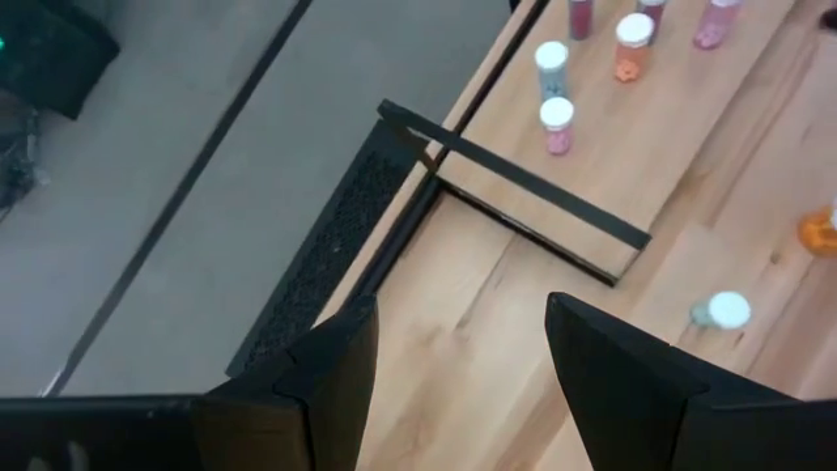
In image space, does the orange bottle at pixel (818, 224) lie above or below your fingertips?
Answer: above
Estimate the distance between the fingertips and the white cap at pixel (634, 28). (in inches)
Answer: 13.3 inches
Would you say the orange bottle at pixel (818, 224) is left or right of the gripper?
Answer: right
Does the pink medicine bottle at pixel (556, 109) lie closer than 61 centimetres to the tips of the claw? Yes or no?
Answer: yes
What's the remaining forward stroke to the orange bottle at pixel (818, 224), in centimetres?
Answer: 23.0 centimetres
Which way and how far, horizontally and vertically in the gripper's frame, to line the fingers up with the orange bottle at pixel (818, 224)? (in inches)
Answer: 12.3 inches right, 1.9 inches down
